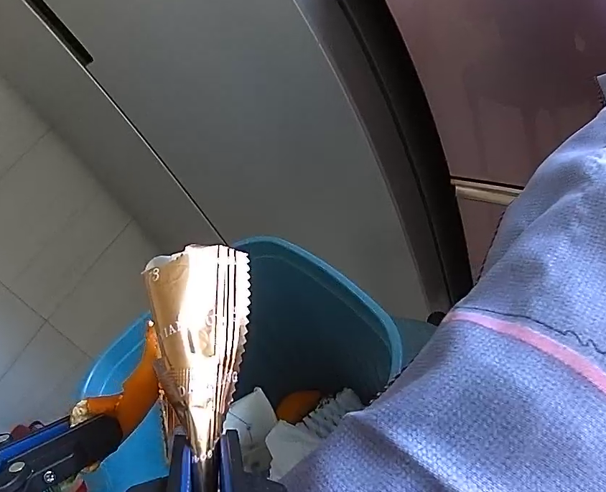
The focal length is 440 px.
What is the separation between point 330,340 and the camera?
296 millimetres

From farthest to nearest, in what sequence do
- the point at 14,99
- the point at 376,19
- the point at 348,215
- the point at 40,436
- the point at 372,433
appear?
the point at 14,99 > the point at 348,215 > the point at 376,19 > the point at 40,436 > the point at 372,433

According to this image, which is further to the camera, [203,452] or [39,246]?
[39,246]

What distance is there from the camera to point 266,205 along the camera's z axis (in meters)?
0.820

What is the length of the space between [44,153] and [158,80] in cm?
62.6

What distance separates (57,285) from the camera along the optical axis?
45.53 inches

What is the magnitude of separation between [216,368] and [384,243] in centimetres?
60.4

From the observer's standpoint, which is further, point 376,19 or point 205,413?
point 376,19

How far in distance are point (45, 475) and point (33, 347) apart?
47.86 inches

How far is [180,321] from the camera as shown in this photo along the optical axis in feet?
0.394

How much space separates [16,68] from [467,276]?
1122 mm

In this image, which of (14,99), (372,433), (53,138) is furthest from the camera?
(53,138)

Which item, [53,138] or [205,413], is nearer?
[205,413]

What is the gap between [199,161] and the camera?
0.821 meters

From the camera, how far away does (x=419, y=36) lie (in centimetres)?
48.8

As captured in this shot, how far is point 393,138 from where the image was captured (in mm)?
591

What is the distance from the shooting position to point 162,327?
0.120 metres

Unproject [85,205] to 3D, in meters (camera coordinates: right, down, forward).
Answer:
(-0.630, -0.140, 1.196)

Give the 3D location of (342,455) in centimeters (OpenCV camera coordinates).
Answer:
(1.4, 6.0, 12.0)

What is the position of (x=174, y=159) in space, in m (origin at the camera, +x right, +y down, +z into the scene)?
(-0.253, -0.183, 0.870)

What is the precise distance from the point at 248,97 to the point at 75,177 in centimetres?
79.9

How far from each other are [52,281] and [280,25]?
1.033 metres

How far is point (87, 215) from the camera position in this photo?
1.203 meters
